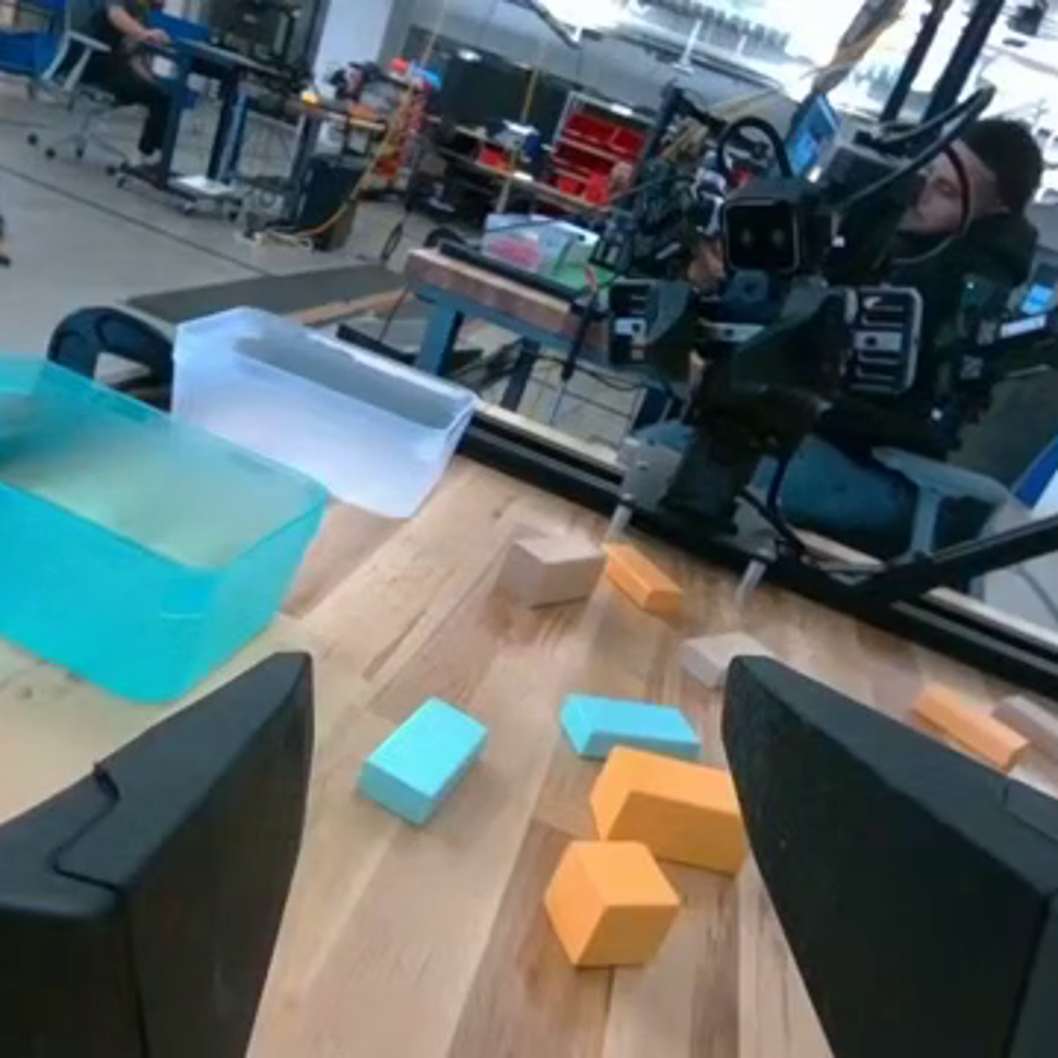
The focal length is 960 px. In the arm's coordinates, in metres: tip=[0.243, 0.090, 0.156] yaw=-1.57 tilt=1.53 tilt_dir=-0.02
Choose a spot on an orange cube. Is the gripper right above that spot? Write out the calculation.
Orange cube: at (609, 900)
Where the gripper would land: below the image
Error right in the image: about 0.090 m
Error up in the image: about 0.145 m
Image right, in the arm's axes = (cos(yaw), sin(yaw)) = (cos(-1.57), sin(-1.57)) = (0.001, -1.000)
Image up, in the arm's axes = (-sin(yaw), cos(yaw)) = (1.000, 0.001)
Move = error right * image right + error up * image up = 0.090 * (0.001, -1.000) + 0.145 * (1.000, 0.001) = (0.145, -0.090) m
Goal = tip + move = (0.243, 0.090) + (0.145, -0.090) = (0.388, 0.000) m
Length of the move = sqrt(0.145^2 + (-0.090)^2) = 0.171 m
Lined up (within 0.02 m)? 0.171 >= 0.02, so no
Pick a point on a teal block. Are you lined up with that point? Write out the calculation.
Teal block: at (415, 768)
Where the gripper would land: below the image
Error right in the image: about 0.026 m
Error up in the image: about 0.206 m
Image right, in the arm's axes = (cos(yaw), sin(yaw)) = (cos(-1.57), sin(-1.57)) = (0.001, -1.000)
Image up, in the arm's axes = (-sin(yaw), cos(yaw)) = (1.000, 0.001)
Move = error right * image right + error up * image up = 0.026 * (0.001, -1.000) + 0.206 * (1.000, 0.001) = (0.206, -0.026) m
Goal = tip + move = (0.243, 0.090) + (0.206, -0.026) = (0.449, 0.064) m
Length of the move = sqrt(0.206^2 + (-0.026)^2) = 0.208 m
Lined up (within 0.02 m)? 0.208 >= 0.02, so no
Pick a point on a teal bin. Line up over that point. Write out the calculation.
Teal bin: at (95, 483)
Where the gripper would land: below the image
Error right in the image: about -0.151 m
Error up in the image: about 0.360 m
Image right, in the arm's axes = (cos(yaw), sin(yaw)) = (cos(-1.57), sin(-1.57)) = (0.001, -1.000)
Image up, in the arm's axes = (-sin(yaw), cos(yaw)) = (1.000, 0.001)
Move = error right * image right + error up * image up = -0.151 * (0.001, -1.000) + 0.360 * (1.000, 0.001) = (0.360, 0.151) m
Goal = tip + move = (0.243, 0.090) + (0.360, 0.151) = (0.603, 0.241) m
Length of the move = sqrt(0.360^2 + 0.151^2) = 0.390 m
Lined up to begin with (within 0.02 m)? 0.390 >= 0.02, so no
